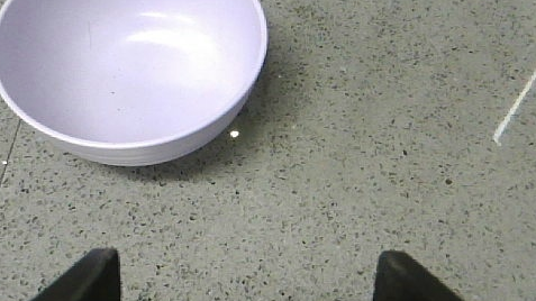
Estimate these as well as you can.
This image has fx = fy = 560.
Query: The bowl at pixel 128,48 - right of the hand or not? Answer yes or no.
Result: no
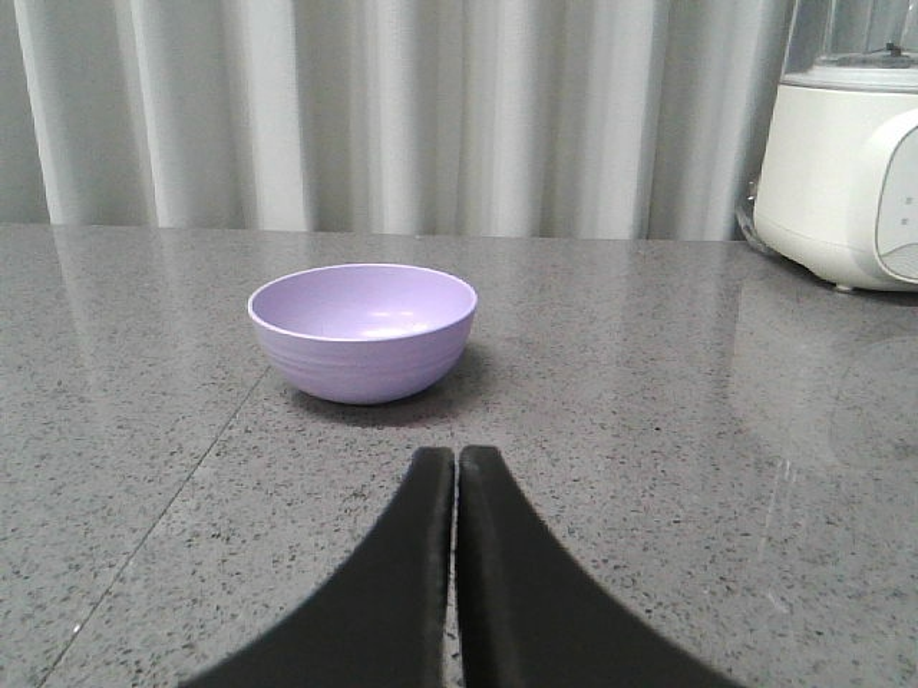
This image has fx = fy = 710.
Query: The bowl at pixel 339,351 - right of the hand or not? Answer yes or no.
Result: no
